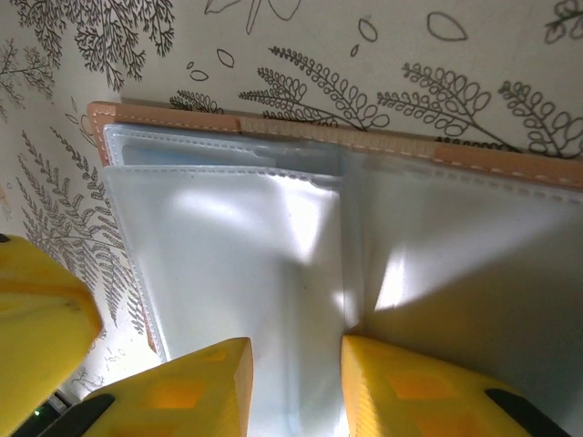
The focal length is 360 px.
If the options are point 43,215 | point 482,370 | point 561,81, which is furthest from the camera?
point 43,215

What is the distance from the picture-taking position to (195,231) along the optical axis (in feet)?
0.344

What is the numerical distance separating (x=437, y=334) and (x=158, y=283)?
95mm

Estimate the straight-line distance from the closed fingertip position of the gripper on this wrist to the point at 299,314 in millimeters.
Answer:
10

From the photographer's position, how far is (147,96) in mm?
102

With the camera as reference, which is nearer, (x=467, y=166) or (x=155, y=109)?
(x=467, y=166)

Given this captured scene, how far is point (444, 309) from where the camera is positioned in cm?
7.4

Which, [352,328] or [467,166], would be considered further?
[352,328]

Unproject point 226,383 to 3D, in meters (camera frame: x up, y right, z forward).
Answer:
(-0.031, -0.013, 0.067)

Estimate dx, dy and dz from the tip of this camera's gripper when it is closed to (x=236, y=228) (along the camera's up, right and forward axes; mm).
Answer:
(33, -16, 1)

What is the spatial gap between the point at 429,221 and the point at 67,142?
0.137 metres

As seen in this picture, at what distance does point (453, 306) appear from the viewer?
0.239ft

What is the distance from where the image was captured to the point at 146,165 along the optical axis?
11.3 centimetres

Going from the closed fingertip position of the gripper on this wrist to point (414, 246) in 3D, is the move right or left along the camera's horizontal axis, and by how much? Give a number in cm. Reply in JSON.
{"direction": "right", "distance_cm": 2.3}

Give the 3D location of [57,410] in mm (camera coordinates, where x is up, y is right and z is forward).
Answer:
(-185, -228, 339)

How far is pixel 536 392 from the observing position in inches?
2.79

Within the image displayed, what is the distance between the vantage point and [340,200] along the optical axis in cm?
7.6

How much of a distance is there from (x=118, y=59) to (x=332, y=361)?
0.346 feet

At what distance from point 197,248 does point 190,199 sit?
0.016 m

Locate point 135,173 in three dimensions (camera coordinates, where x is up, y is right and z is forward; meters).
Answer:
(0.014, -0.050, 0.112)

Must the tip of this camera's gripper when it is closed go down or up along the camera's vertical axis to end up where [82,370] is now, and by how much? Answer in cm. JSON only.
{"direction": "down", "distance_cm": 7.7}

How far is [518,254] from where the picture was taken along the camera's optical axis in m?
0.062

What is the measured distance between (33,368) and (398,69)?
0.095 m

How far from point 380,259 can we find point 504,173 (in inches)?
1.16

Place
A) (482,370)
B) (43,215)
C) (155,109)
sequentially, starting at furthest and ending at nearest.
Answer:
(43,215) → (155,109) → (482,370)

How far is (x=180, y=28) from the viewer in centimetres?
8.5

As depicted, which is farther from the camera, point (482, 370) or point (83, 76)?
point (83, 76)
